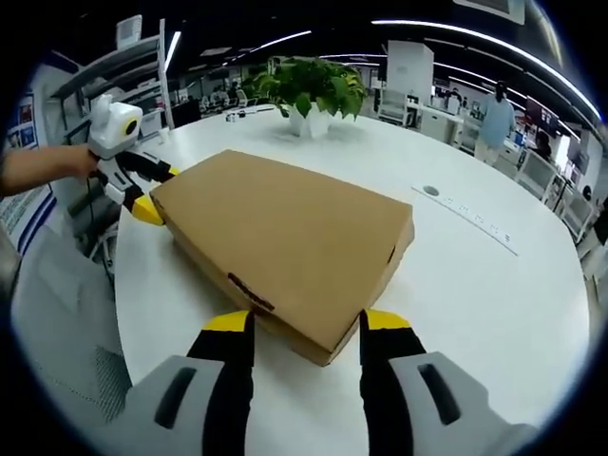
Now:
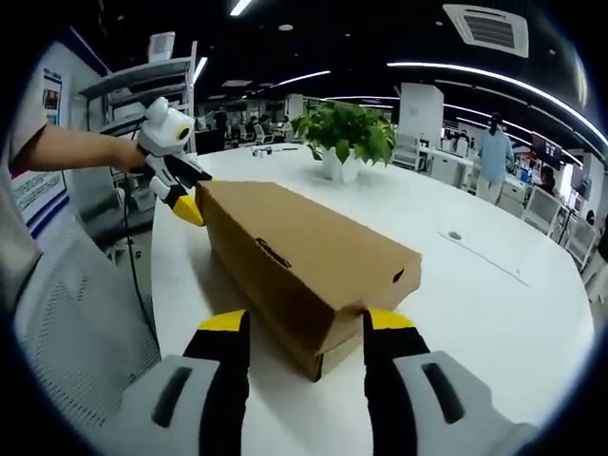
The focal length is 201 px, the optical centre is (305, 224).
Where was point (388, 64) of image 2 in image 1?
[372, 21]
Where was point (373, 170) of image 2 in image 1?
[347, 124]
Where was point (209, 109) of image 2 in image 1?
[190, 80]
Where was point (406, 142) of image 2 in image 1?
[394, 99]
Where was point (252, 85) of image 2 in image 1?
[231, 51]
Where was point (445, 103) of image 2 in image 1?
[435, 61]
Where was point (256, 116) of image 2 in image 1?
[238, 81]
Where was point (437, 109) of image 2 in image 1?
[427, 67]
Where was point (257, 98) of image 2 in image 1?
[239, 64]
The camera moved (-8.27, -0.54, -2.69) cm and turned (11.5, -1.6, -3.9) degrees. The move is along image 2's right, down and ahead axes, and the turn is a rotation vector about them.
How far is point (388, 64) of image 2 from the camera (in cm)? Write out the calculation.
Same point in image 1: (372, 21)
Lens distortion: too large to triangulate
Depth by eye ≈ 303.5 cm
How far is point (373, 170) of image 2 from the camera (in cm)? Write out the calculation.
Same point in image 1: (347, 124)
Lens distortion: too large to triangulate
Depth by eye ≈ 90.7 cm
